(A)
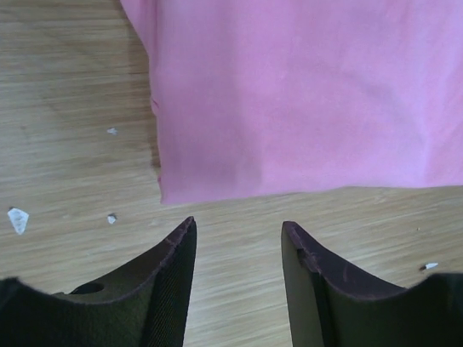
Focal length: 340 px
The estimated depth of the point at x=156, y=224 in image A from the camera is 21 cm.
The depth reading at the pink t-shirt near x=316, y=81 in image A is 16 cm.
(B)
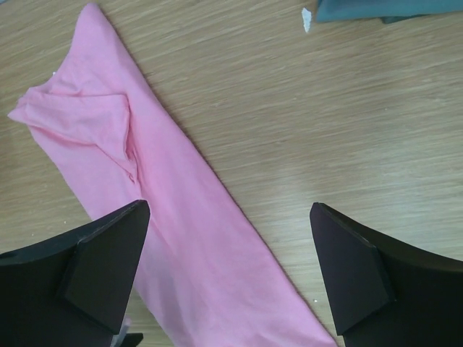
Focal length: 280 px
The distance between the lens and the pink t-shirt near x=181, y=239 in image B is 41 cm.
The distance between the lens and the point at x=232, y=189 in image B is 38 cm.
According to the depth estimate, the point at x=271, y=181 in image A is 17 cm from the camera.
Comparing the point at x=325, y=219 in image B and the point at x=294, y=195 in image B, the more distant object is the point at x=294, y=195 in image B.
